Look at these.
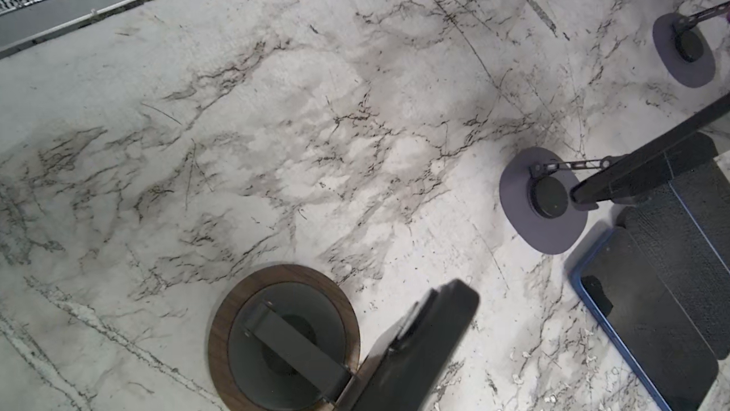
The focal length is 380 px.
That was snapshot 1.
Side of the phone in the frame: right.
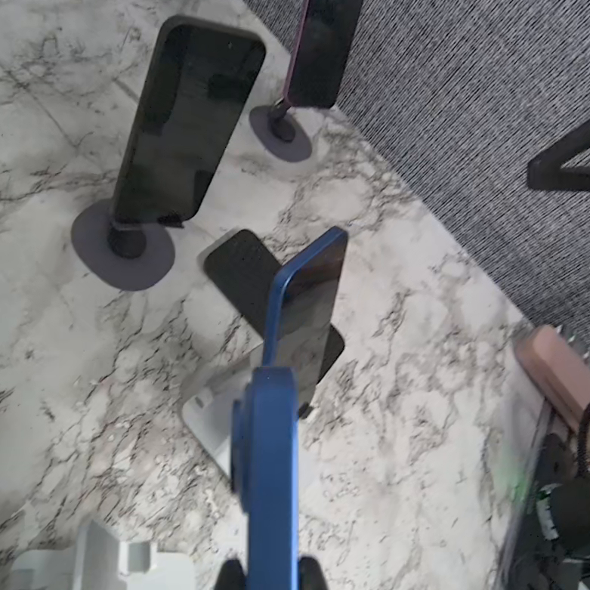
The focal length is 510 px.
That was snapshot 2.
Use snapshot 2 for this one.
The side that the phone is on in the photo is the left.
